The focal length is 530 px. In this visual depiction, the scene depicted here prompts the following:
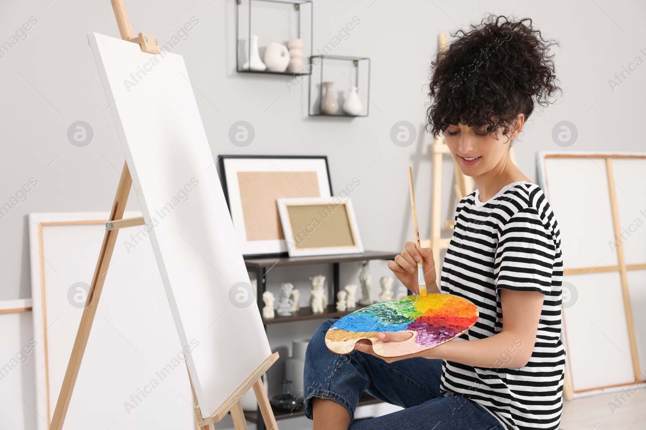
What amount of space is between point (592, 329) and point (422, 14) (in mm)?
1921

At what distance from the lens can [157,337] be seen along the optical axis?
7.25ft

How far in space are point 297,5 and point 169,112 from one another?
1361 millimetres

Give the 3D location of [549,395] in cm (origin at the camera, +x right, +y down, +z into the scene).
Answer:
(45, 36, 105)

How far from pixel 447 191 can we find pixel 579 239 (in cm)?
81

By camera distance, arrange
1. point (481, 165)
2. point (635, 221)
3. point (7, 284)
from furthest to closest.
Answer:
point (635, 221), point (7, 284), point (481, 165)

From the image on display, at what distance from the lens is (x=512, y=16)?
1.18 m

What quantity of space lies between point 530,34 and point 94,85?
1.72m

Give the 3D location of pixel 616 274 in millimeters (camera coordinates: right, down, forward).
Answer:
(1656, 337, 3014)

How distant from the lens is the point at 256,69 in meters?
2.36

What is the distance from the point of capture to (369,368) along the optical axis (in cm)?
129

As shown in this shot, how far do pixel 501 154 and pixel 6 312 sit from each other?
189 cm

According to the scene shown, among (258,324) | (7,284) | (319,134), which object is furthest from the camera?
(319,134)

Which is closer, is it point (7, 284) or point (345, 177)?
point (7, 284)

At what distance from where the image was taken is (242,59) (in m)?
2.41

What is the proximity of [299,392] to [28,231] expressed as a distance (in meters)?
1.31

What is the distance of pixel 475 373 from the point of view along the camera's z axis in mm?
1120

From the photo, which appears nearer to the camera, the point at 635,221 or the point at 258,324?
the point at 258,324

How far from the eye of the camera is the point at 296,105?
2521 mm

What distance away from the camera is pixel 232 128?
94.8 inches

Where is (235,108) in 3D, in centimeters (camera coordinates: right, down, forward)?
(-39, -48, 241)

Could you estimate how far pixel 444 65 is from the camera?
1.22 metres

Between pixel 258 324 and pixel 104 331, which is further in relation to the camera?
pixel 104 331
